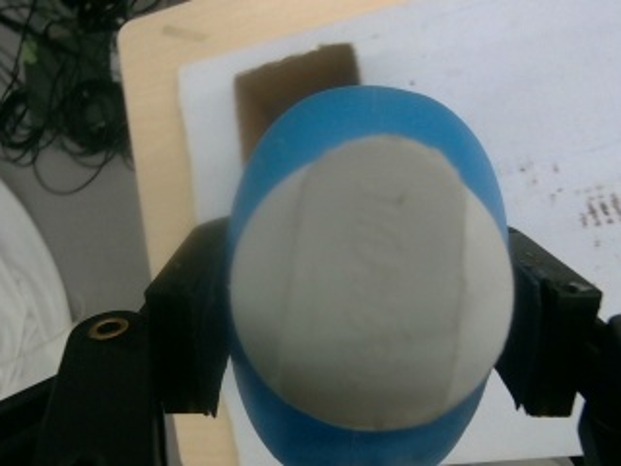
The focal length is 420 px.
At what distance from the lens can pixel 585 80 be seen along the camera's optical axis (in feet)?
1.393

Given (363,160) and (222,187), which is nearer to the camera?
(363,160)

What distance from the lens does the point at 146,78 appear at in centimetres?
54.7

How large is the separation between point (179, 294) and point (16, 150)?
1641 millimetres

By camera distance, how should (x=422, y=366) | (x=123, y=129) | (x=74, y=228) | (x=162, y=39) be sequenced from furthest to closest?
(x=74, y=228) → (x=123, y=129) → (x=162, y=39) → (x=422, y=366)

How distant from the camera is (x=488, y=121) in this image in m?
0.443

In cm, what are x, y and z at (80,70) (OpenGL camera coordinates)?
(-68.5, 48.3, -124.7)

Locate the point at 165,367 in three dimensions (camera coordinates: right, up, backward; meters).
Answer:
(-0.026, -0.024, -0.076)

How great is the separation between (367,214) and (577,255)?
1.444 feet

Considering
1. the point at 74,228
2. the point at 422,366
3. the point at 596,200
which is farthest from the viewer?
the point at 74,228

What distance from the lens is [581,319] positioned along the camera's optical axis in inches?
2.88

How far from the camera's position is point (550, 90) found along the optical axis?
0.431m

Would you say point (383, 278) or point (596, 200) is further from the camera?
point (596, 200)

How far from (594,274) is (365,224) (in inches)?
17.63

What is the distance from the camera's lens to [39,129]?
4.425 ft

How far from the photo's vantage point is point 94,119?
1259mm

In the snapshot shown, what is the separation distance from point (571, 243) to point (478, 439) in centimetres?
22.4

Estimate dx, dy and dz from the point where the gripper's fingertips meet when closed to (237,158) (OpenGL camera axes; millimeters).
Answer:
(-97, 97, -392)

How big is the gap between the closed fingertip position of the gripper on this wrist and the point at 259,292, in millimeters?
48

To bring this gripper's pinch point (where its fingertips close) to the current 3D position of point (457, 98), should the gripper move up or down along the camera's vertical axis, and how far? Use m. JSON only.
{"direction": "up", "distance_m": 0.152}

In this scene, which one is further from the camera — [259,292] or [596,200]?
[596,200]

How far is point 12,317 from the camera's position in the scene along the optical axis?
1.264 m

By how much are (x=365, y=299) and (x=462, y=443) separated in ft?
1.494

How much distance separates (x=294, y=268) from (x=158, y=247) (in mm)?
511

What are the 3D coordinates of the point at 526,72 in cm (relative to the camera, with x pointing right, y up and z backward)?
(22.6, 16.7, -43.7)

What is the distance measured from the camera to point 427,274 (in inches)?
2.59

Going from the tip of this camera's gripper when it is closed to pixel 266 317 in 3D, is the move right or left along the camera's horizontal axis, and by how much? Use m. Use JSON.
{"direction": "left", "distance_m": 0.017}
